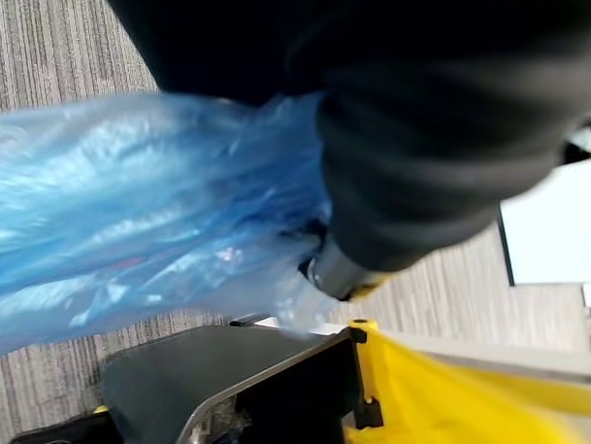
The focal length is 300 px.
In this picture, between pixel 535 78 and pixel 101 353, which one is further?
pixel 101 353

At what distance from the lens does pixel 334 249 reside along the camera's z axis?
0.356 feet

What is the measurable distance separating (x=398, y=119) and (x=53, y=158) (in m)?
0.147

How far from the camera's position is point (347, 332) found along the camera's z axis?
352 millimetres

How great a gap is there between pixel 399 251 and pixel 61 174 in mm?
144

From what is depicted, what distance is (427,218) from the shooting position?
79 millimetres

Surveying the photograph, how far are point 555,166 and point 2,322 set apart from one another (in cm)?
21.5

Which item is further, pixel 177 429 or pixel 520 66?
pixel 177 429

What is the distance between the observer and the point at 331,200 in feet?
0.310

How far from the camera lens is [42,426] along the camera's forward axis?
18.22 inches

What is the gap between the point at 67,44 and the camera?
0.582 metres

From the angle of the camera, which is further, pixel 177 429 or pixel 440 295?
pixel 440 295

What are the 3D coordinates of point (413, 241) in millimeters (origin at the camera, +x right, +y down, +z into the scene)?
(34, 6, 86)

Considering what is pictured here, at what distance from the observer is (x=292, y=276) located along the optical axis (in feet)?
0.496

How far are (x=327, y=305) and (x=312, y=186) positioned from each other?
0.238 ft

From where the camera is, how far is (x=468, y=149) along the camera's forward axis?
0.211ft

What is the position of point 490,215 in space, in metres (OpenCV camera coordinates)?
(0.051, -0.002, 0.077)
